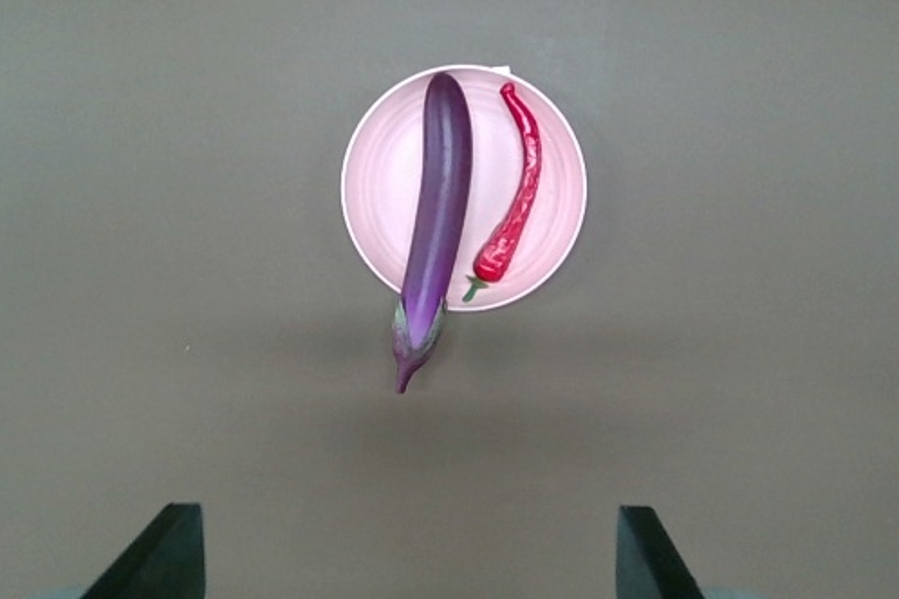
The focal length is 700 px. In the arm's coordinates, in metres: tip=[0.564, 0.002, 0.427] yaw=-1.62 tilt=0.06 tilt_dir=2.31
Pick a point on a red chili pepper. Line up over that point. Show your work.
Red chili pepper: pixel (493, 258)
Going straight down, the gripper lands at: (467, 264)
Error right in the picture ≈ 0.022 m
Error up in the picture ≈ 0.005 m
Picture right, in the arm's axes = (cos(yaw), sin(yaw)) = (cos(-1.62), sin(-1.62)) = (-0.049, -0.999)
Picture up, in the arm's axes = (-sin(yaw), cos(yaw)) = (0.999, -0.049)
Move = error right * picture right + error up * picture up = 0.022 * (-0.049, -0.999) + 0.005 * (0.999, -0.049) = (0.004, -0.022) m
New position = tip + move = (0.564, 0.002) + (0.004, -0.022) = (0.568, -0.020) m
Length of the move = sqrt(0.004^2 + (-0.022)^2) = 0.022 m
Lined up to begin with (within 0.02 m)? 0.022 >= 0.02, so no
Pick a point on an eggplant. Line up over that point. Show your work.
Eggplant: pixel (444, 184)
Going straight down, the gripper lands at: (467, 264)
Error right in the picture ≈ -0.014 m
Error up in the picture ≈ 0.067 m
Picture right, in the arm's axes = (cos(yaw), sin(yaw)) = (cos(-1.62), sin(-1.62)) = (-0.049, -0.999)
Picture up, in the arm's axes = (-sin(yaw), cos(yaw)) = (0.999, -0.049)
Move = error right * picture right + error up * picture up = -0.014 * (-0.049, -0.999) + 0.067 * (0.999, -0.049) = (0.068, 0.011) m
New position = tip + move = (0.564, 0.002) + (0.068, 0.011) = (0.632, 0.013) m
Length of the move = sqrt(0.068^2 + 0.011^2) = 0.069 m
Lined up to begin with (within 0.02 m)? 0.069 >= 0.02, so no
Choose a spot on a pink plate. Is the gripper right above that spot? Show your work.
Pink plate: pixel (385, 150)
Going straight down, the gripper lands at: (467, 264)
Error right in the picture ≈ -0.066 m
Error up in the picture ≈ 0.095 m
Picture right, in the arm's axes = (cos(yaw), sin(yaw)) = (cos(-1.62), sin(-1.62)) = (-0.049, -0.999)
Picture up, in the arm's axes = (-sin(yaw), cos(yaw)) = (0.999, -0.049)
Move = error right * picture right + error up * picture up = -0.066 * (-0.049, -0.999) + 0.095 * (0.999, -0.049) = (0.098, 0.061) m
New position = tip + move = (0.564, 0.002) + (0.098, 0.061) = (0.662, 0.063) m
Length of the move = sqrt(0.098^2 + 0.061^2) = 0.115 m
Lined up (within 0.02 m)? 0.115 >= 0.02, so no
